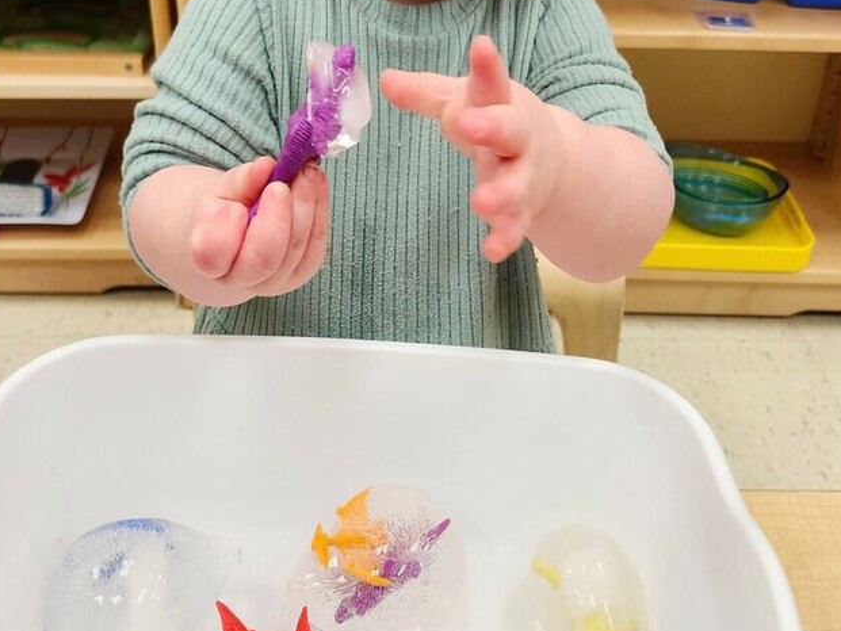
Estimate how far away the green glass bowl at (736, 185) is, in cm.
166.2
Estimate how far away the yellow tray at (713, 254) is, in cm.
157.6
